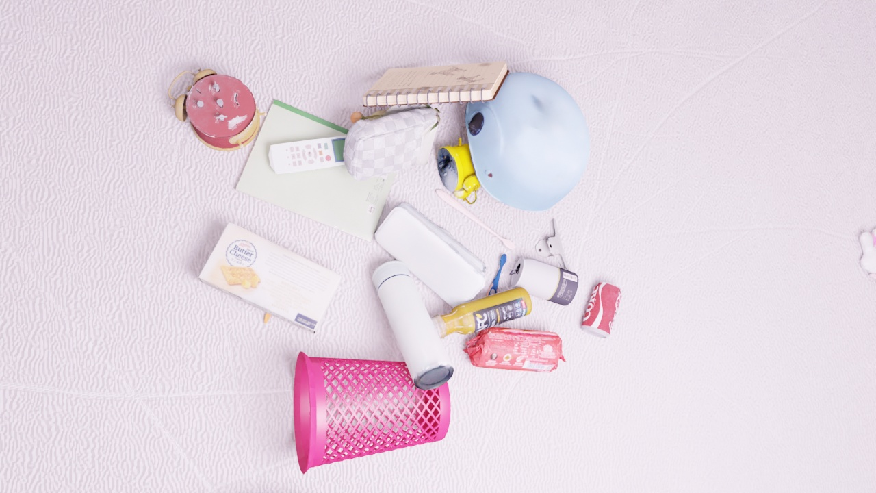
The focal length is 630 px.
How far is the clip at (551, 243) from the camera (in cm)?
118.3
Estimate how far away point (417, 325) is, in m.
0.992
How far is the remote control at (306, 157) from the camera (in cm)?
110.0
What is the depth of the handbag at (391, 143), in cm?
108.8
